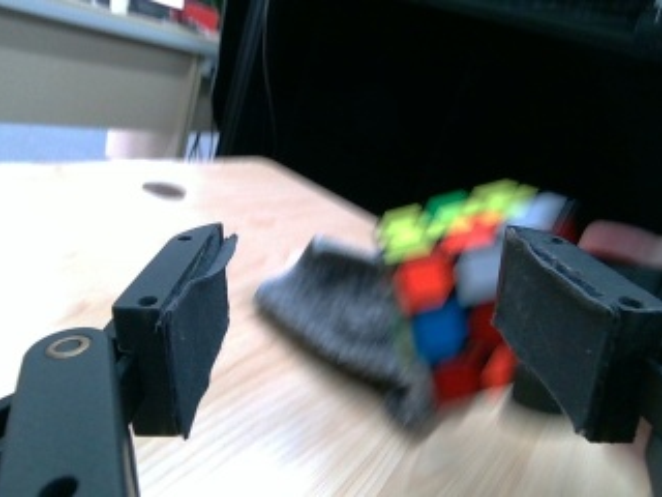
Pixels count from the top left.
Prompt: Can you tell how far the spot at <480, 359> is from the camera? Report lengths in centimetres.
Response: Looks like 19.8 centimeters.

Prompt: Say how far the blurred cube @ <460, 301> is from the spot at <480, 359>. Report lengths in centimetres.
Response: Roughly 2.8 centimeters.

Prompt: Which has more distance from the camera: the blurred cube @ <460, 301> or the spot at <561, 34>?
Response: the spot at <561, 34>

